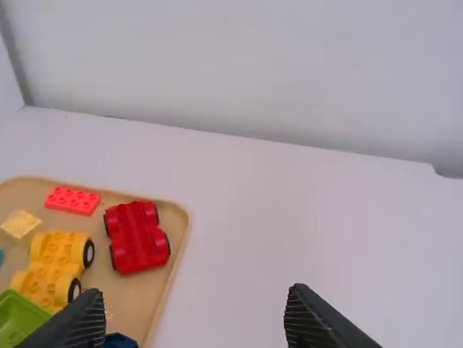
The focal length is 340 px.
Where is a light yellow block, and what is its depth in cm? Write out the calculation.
Pixel: (21, 222)
Edges: (10, 235), (29, 214)
Size in pixels = √((29 − 10)² + (235 − 214)²) = 28 px
Real size ≈ 3.1 cm
Distance = focal length × real size ÷ size in pixels = 340 × 3.1 ÷ 28 = 37.6 cm
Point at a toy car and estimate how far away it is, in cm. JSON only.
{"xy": [61, 256], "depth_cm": 34.3}
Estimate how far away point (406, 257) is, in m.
0.376
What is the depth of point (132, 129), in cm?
58.7
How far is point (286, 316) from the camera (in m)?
0.095
